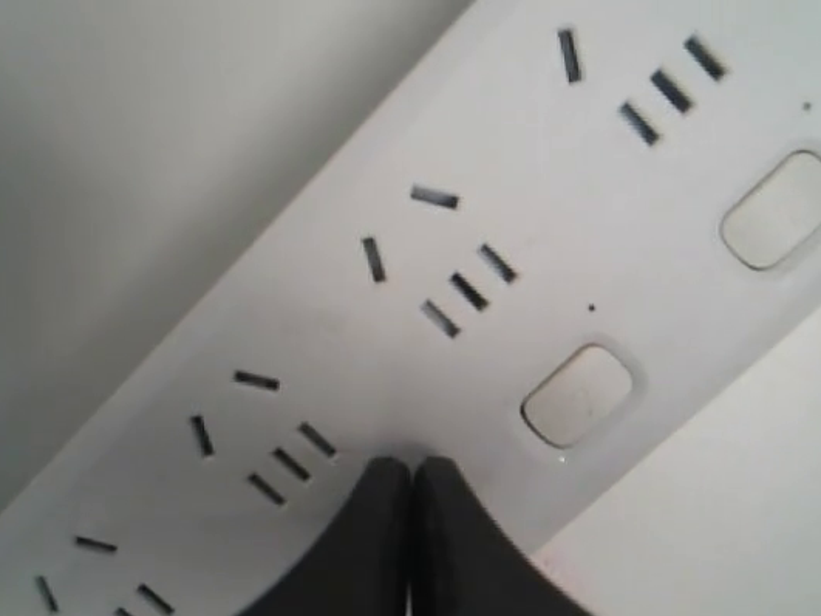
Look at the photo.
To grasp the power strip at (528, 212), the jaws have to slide right.
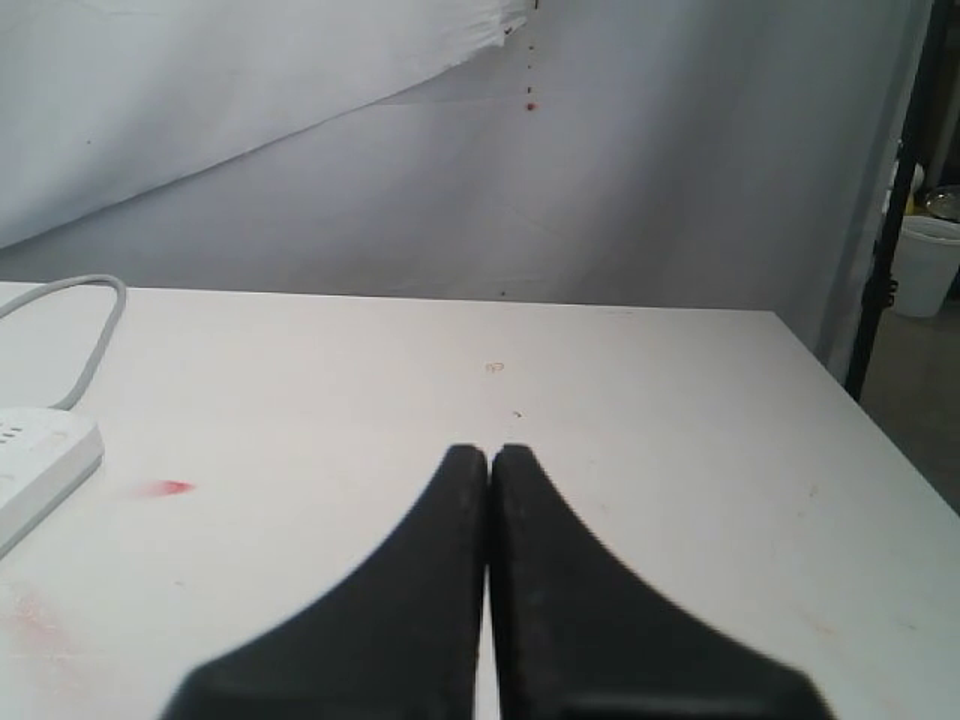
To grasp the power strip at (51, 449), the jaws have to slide left.
